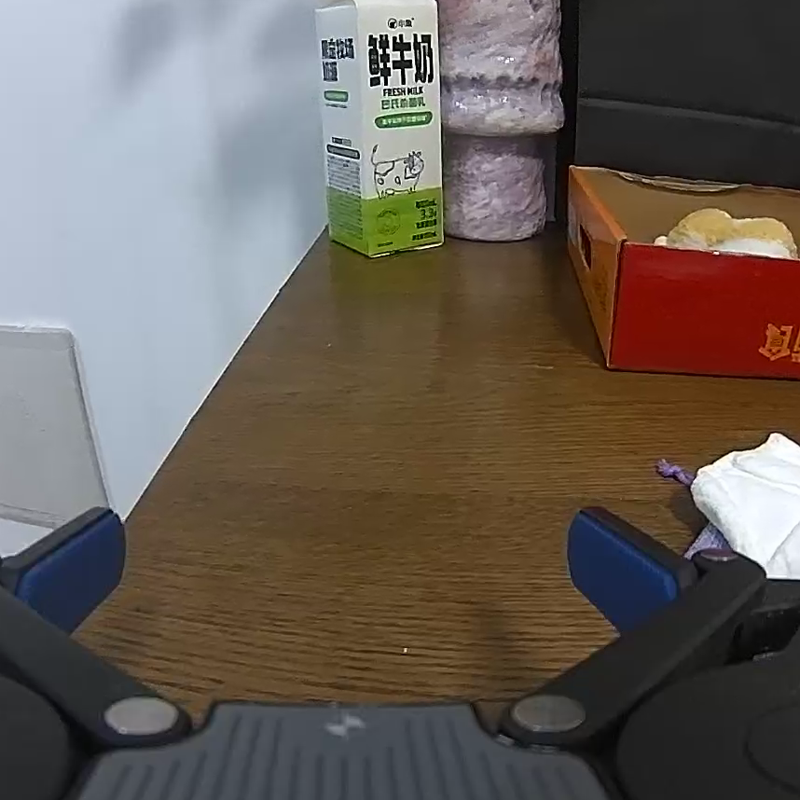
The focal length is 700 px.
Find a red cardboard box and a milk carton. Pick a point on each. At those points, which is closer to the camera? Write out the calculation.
Red cardboard box: pixel (668, 311), depth ≈ 33.2 cm
Milk carton: pixel (379, 25), depth ≈ 47.6 cm
Comparison: 33.2 < 47.6
Closer: red cardboard box
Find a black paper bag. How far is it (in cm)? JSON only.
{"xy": [705, 8], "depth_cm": 47.0}
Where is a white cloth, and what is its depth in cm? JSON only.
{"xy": [793, 513], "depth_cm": 20.6}
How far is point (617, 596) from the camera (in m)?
0.115
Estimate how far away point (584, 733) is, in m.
0.056
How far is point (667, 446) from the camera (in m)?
0.288
